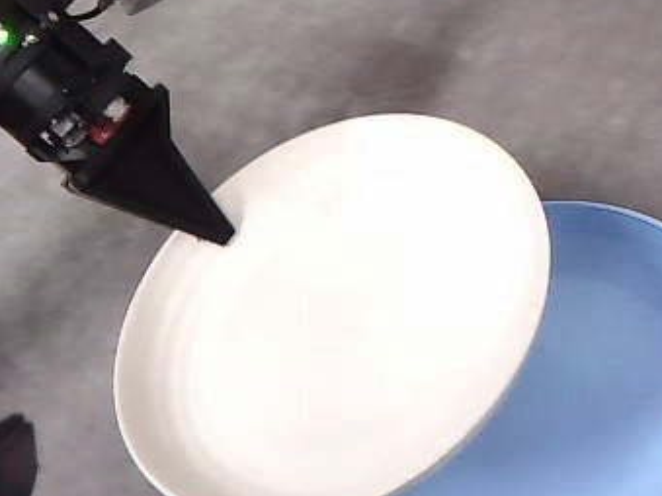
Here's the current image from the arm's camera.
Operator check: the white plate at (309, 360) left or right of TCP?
left
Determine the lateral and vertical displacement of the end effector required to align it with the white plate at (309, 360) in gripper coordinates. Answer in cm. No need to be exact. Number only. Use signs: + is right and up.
[-2, -12]
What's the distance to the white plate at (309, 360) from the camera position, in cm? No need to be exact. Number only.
38
